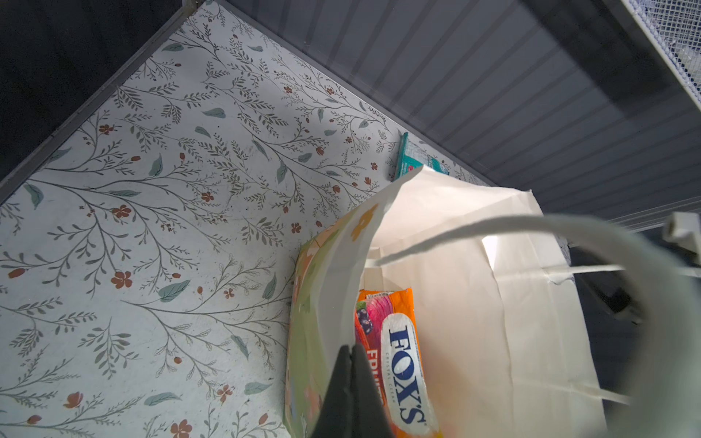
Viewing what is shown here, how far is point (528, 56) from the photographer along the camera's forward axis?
455mm

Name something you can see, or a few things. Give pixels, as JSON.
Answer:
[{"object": "bag wall", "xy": [326, 288]}]

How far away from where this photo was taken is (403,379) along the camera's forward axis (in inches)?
8.38

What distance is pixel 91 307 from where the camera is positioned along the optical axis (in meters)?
0.26

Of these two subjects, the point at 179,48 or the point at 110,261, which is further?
the point at 179,48

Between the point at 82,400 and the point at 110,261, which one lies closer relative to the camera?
the point at 82,400

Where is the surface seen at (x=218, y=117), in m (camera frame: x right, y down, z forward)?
(-0.208, -0.150, 0.385)

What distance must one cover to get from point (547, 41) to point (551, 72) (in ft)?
0.20

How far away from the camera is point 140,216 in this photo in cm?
29.8

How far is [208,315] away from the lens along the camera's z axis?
29.8cm

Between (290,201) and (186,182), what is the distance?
0.468 feet

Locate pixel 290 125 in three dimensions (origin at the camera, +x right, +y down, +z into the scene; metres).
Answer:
(-0.109, -0.159, 0.443)

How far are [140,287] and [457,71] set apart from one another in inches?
24.54

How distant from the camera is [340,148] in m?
0.48

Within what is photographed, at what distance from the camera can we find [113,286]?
10.53 inches

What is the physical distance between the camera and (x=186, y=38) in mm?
402

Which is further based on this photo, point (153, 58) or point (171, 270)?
point (153, 58)

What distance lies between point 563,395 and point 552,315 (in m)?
0.06
